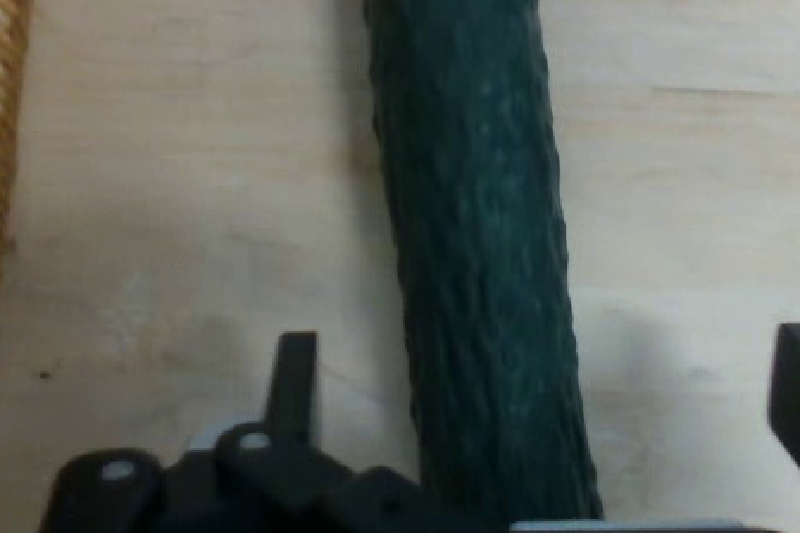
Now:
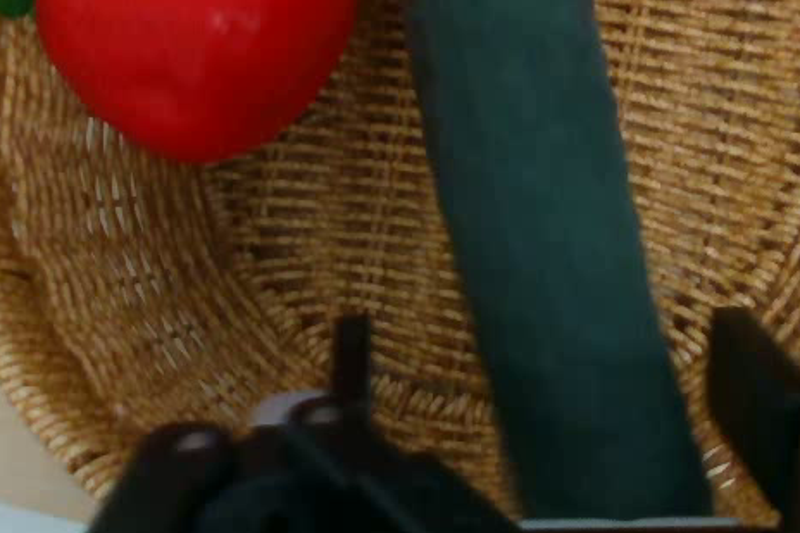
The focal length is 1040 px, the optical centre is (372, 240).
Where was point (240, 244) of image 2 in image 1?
out of view
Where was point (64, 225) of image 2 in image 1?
out of view
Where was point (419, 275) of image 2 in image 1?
out of view
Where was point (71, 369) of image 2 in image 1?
out of view
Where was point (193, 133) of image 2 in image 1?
out of view
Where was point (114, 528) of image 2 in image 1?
on the gripper
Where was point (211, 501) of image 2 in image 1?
on the gripper
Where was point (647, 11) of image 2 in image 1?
out of view
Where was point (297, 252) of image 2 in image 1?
out of view
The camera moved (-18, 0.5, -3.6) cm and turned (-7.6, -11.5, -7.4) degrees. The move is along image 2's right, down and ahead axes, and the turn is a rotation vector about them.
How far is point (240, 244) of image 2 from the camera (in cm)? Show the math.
Same point in image 1: out of view, so can't triangulate
Estimated depth ≈ 29.4 cm
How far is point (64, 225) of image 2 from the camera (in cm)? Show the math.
Same point in image 1: out of view, so can't triangulate
Estimated depth ≈ 27.0 cm
